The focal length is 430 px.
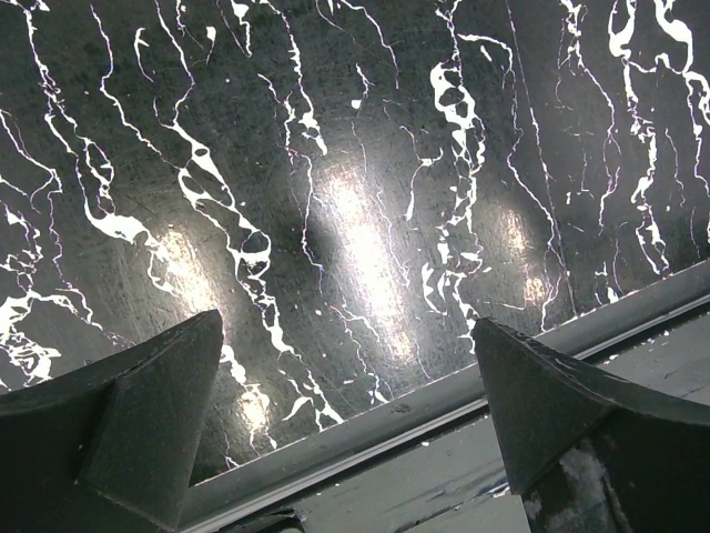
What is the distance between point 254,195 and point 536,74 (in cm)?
20.1

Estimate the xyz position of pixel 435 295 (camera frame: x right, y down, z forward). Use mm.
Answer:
(54, 17, 299)

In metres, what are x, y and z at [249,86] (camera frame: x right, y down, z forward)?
(-0.063, -0.107, 0.251)

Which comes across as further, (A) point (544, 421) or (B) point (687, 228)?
(B) point (687, 228)

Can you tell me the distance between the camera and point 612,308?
0.33 metres

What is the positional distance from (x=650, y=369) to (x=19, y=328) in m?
0.45

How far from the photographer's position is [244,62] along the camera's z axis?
0.25 metres

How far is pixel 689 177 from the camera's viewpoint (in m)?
0.32

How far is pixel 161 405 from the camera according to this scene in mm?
100

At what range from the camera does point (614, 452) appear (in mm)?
73

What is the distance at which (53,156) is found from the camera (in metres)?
0.24

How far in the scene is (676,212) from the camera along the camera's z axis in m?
0.33

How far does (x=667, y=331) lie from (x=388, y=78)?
295 mm

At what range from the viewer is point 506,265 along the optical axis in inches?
12.02

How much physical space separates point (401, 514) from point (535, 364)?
10.73 inches

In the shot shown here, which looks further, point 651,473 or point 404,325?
point 404,325

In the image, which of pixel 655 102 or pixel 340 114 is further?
pixel 655 102

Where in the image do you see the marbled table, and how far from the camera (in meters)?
[366, 222], 0.280 meters
